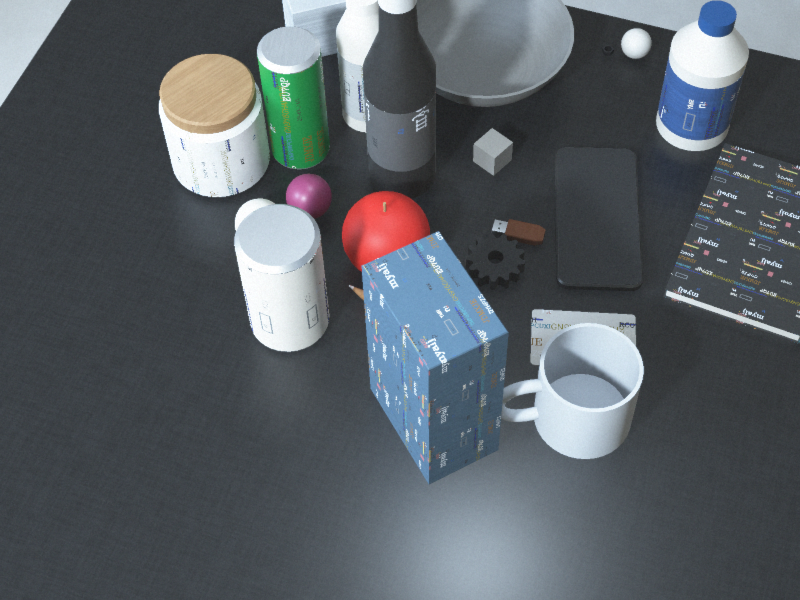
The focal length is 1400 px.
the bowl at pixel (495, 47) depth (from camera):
4.4 feet
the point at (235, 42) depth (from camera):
4.4 feet
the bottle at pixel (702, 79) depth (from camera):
3.9 feet
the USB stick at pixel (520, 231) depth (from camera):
4.0 feet
